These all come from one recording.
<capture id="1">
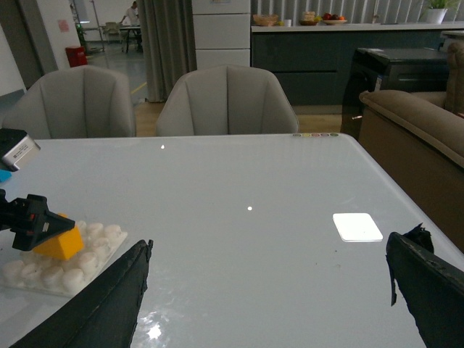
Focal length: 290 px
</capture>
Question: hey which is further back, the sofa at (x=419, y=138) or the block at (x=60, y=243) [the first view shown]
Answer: the sofa

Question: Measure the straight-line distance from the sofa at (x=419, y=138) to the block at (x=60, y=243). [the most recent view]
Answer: roughly 125.1 cm

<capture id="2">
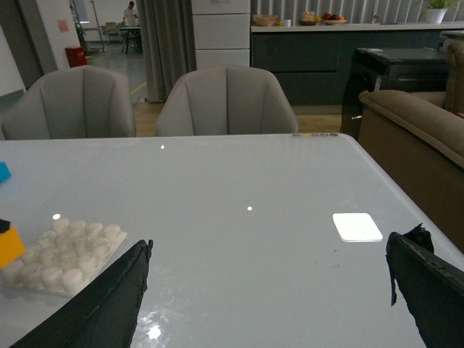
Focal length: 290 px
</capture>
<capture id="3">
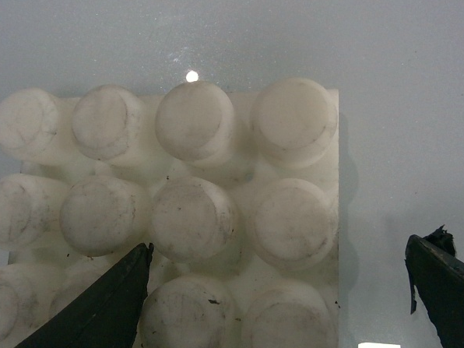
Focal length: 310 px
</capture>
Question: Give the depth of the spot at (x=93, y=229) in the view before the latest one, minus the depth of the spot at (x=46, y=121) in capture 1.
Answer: -62.2 cm

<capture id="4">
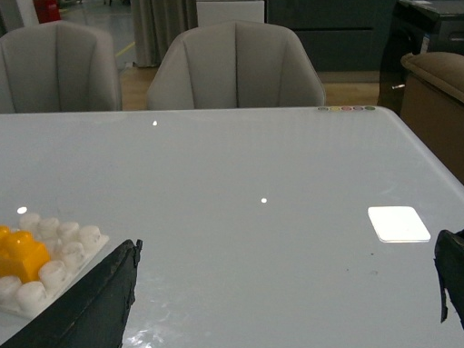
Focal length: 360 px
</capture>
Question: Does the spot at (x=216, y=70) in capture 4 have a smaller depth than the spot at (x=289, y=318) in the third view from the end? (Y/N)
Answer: N

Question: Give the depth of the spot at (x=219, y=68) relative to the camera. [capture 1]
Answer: roughly 104.2 cm

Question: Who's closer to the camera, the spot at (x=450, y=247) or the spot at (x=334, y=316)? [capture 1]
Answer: the spot at (x=334, y=316)

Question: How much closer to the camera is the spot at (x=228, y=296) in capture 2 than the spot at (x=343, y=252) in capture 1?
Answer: 6.8 cm

